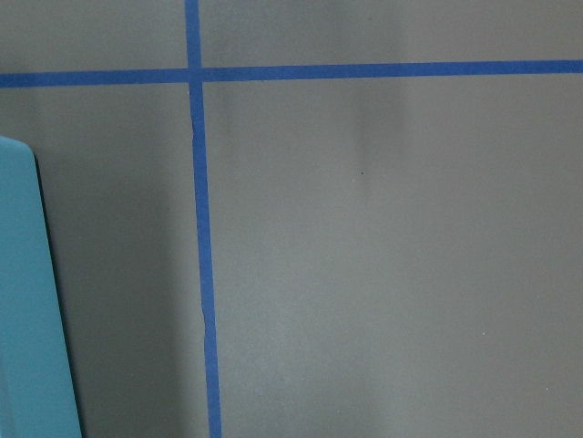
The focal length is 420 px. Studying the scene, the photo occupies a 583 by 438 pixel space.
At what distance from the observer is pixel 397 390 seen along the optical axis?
14.12 inches

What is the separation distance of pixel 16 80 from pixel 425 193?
1.065 feet

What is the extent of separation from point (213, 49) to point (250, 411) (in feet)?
0.961

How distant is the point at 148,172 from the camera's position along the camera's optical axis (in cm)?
32.5

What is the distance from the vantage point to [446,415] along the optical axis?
36.4 cm

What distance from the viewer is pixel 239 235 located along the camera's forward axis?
335mm

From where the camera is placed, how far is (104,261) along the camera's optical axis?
331 mm

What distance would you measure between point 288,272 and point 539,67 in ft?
0.846

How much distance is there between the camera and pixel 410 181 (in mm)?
338

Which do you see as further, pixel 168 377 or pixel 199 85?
pixel 168 377

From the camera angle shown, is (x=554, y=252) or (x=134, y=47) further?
(x=554, y=252)

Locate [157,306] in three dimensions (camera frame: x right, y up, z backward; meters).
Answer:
(-0.108, -0.071, -0.338)

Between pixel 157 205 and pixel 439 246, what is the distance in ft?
0.753

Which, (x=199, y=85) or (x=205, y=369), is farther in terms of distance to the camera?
(x=205, y=369)

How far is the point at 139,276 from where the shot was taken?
0.334 m

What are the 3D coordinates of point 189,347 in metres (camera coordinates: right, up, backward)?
(-0.084, -0.106, -0.343)

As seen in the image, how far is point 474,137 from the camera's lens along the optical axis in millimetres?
336

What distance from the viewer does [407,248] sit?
0.344m

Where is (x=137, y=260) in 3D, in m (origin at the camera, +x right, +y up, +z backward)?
(-0.122, -0.034, -0.332)

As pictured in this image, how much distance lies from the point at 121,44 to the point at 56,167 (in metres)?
0.105

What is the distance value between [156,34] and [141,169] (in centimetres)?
10.1
